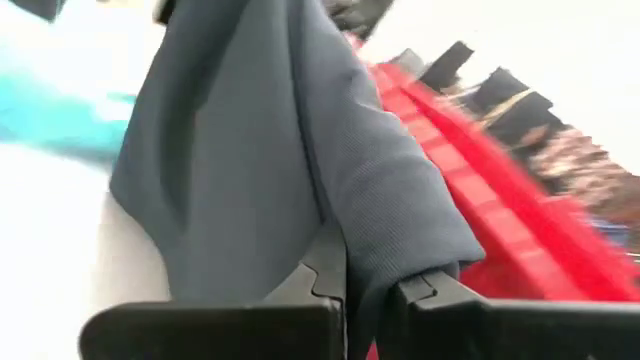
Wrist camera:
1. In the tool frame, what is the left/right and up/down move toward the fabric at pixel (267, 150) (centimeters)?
It's 3.1 centimeters to the left and 2.3 centimeters up.
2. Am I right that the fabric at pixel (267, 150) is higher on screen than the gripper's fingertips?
Yes.
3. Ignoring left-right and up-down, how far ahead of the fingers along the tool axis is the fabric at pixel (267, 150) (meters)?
0.024 meters ahead.
